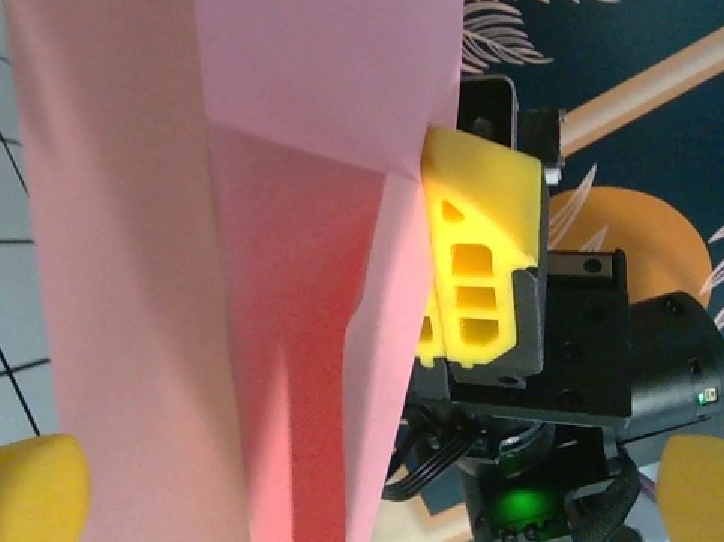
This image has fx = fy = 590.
> How far is the surface at (603, 318) from where the picture was taken? Tell me briefly.
About 19 centimeters from the camera.
> If I drew a straight line from the surface at (445, 369) to the surface at (69, 174), how long would it be? Tell me briefly.
They're about 12 centimeters apart.
> Relative to the surface at (69, 174), how far back does the surface at (480, 360) sit? Tell me briefly.
About 8 centimeters further away.
> I'm trying to tell which is farther from the camera, the surface at (445, 369) or the surface at (409, 436). Tell me briefly.
That's the surface at (409, 436).
> How far off is the surface at (409, 436) from the surface at (708, 476)? Tell me briefly.
It comes to 16 centimeters.
> Tell me the distance between the camera and the surface at (538, 526). Tell me briefly.
Somewhere near 26 centimeters.
> Measure the surface at (603, 318) to the surface at (538, 526), straight line. Tell me briefly.
12 centimeters or so.
> Camera-to-surface at (708, 476) range? Tell me briefly.
It's 8 centimeters away.
